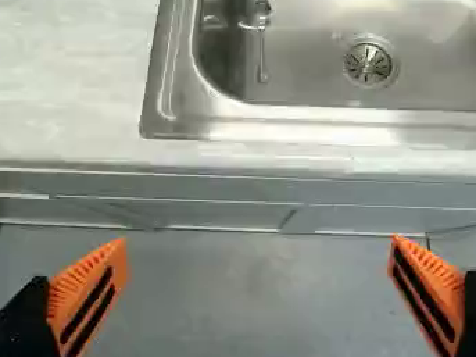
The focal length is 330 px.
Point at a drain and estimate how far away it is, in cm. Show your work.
Position in the image: (371, 67)
Endpoints: (357, 36), (378, 85)
Span in pixels = √((378 − 357)² + (85 − 36)²) = 53 px
Actual span ≈ 10.3 cm
Depth = focal length × actual span ÷ span in pixels = 330 × 10.3 ÷ 53 = 64.1 cm
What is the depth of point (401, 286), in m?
0.168
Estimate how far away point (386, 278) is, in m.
1.119
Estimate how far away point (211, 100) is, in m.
0.355
